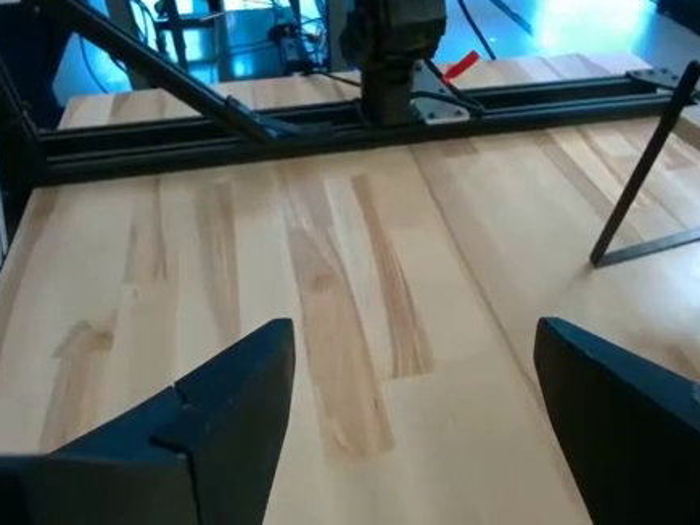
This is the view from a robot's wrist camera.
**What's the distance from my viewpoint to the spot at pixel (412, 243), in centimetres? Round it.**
45 centimetres

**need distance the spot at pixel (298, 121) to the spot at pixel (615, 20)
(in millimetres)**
3057 millimetres

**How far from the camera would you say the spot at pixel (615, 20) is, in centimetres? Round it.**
287 centimetres

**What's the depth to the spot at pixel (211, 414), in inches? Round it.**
3 inches

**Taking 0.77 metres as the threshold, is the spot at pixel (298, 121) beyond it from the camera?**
no

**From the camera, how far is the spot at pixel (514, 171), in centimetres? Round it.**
52 centimetres

